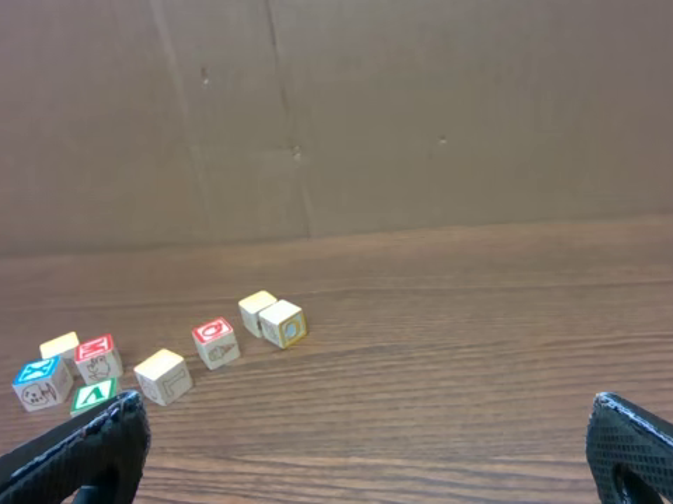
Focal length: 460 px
The TCP must translate sideways to align with the whitish block seen at 42,382, by 271 mm left.
For the fingertips to be even with the numeral cube seen at 98,363, the arm must advance 249 mm.
Along the gripper's pointing direction, the whitish block seen at 42,382 lies ahead of the fingertips by 223 mm.
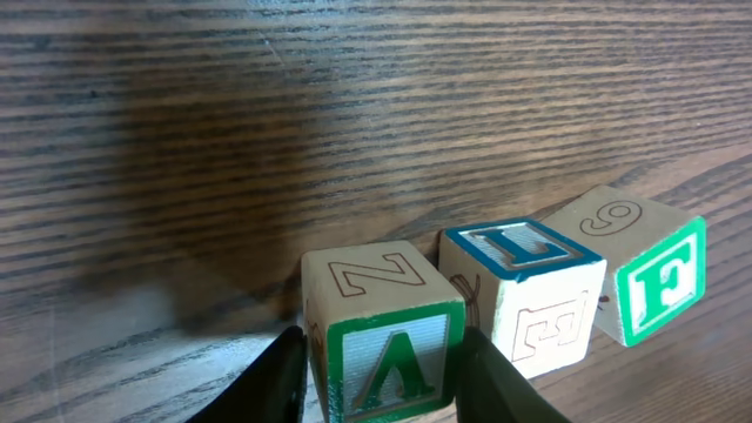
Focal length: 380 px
The TCP must translate sideways to align with the whitish block seen at 640,233, by 70 mm right.
For the fingertips to be even with the whitish block seen at 640,233, the arm must advance 16 mm.
